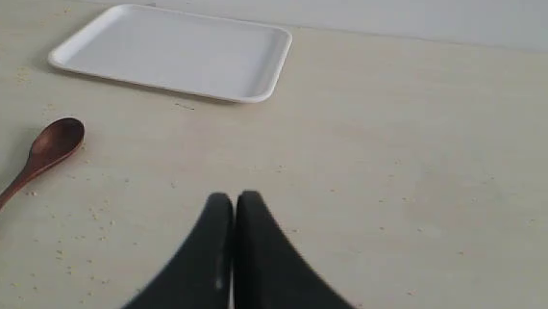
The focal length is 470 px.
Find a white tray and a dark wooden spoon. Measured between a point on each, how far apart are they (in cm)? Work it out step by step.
White tray: pixel (179, 50), depth: about 58.9 cm
Dark wooden spoon: pixel (15, 181), depth: about 37.3 cm
Gap in the image plane: about 16.0 cm
Depth gap = 58.9 - 37.3 = 21.6 cm
Straight-line distance = sqrt(gap in the image plane^2 + depth gap^2) = sqrt(16.0^2 + 21.6^2) = 26.9 cm
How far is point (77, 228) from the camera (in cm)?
35.1
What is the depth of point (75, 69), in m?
0.53
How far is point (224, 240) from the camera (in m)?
0.09
